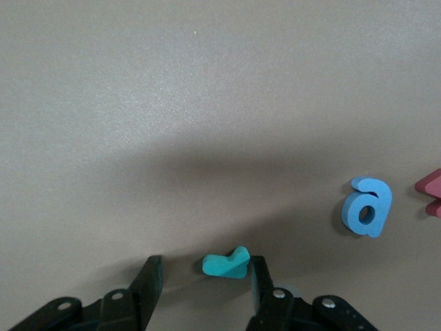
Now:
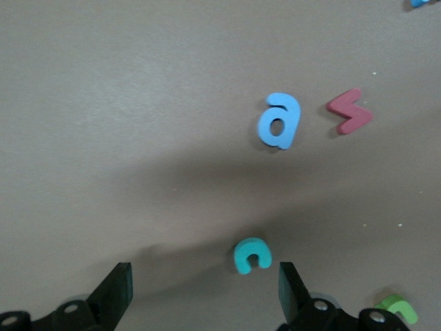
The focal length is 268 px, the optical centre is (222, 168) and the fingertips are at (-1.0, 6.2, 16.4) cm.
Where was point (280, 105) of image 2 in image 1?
[370, 191]
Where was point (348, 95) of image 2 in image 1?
out of view
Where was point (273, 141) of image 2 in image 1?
[362, 230]
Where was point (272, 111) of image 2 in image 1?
[362, 198]
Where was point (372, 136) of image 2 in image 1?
out of view
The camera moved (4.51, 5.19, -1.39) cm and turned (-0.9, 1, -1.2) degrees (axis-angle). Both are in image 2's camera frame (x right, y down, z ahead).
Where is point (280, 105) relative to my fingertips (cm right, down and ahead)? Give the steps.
Same point in image 1: (370, 191)
Lens distortion: small
Without the rotation = (370, 191) rotated by (0.9, -1, 1.2) degrees = (363, 190)
Parallax in y = 190 − 105 = 85 px
Pixels from centre = 190 − 168 = 22 px
Depth = (focal length × move down − pixels from centre × move ahead) ÷ parallax = (268 × 5.19 − 22 × (-1.39)) ÷ 85 = (1390.92 − (-30.58)) ÷ 85 = 1421.5 ÷ 85 = 16.7 cm
Right of the camera = (x − centre x) × depth ÷ focal length = (280 − 222) × 16.7 ÷ 268 = 3.6 cm
Down from the camera = (y − centre y) × depth ÷ focal length = (105 − 168) × 16.7 ÷ 268 = -3.9 cm
From the fingertips = (right, down, depth) − fingertips = (3.6, -3.9, 16.7) − (-1.0, 6.2, 16.4) = (4.6, -10.1, 0.3) cm
Would the fingertips close on that exact spot? no
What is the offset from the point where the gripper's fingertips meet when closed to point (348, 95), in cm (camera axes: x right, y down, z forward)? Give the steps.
Same point in image 1: out of view, so can't triangulate
Depth ≈ 16.9 cm
Right of the camera = (x − centre x) × depth ÷ focal length = (348 − 222) × 16.9 ÷ 268 = 7.9 cm
Down from the camera = (y − centre y) × depth ÷ focal length = (95 − 168) × 16.9 ÷ 268 = -4.6 cm
From the fingertips = (right, down, depth) − fingertips = (7.9, -4.6, 16.9) − (-1.0, 6.2, 16.4) = (8.9, -10.8, 0.5) cm
Would the fingertips close on that exact spot? no
